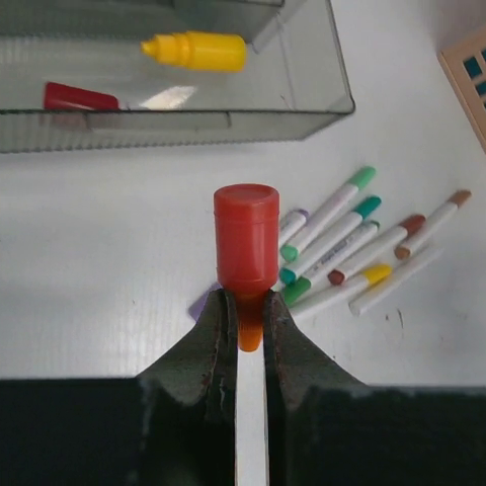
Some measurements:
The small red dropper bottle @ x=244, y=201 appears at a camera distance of 12.1 centimetres.
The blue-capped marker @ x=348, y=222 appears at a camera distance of 36.6 centimetres.
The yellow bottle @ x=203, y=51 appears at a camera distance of 24.6 centimetres.
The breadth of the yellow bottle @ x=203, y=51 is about 2.0 centimetres.
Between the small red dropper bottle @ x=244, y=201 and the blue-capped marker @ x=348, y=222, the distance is 25.8 centimetres.
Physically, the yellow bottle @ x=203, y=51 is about 5.9 centimetres in length.
